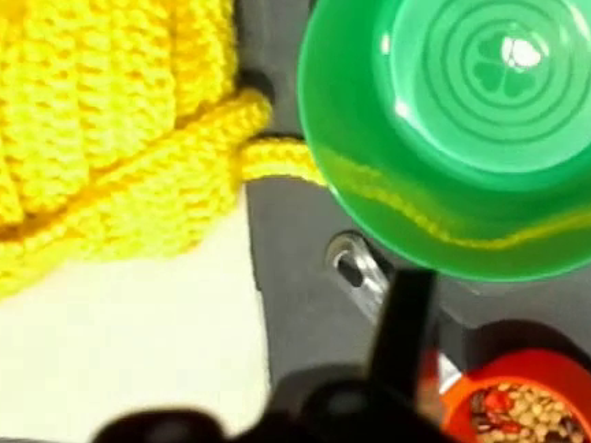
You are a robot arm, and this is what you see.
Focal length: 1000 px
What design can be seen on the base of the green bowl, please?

A four-leaf clover inside rings

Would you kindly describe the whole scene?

A yellow knitted or crocheted item and a shiny green bowl sit near each other on a dark grey surface, with a pale area at the lower left. A metal object with a hole in its end lies below the bowl, and an orange-red container of what look like mixed dried beans is at the lower right. Dark, blurry parts, probably of the gripper, show at the bottom edge.

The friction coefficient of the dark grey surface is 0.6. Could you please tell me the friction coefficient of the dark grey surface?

0.6

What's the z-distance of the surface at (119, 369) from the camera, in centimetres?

about 45.6 cm

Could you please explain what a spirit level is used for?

A spirit level is used to check whether a surface is horizontal or vertical.

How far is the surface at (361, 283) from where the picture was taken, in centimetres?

about 39.2 cm

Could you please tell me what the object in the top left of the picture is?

It is a yellow item that looks knitted or crocheted.

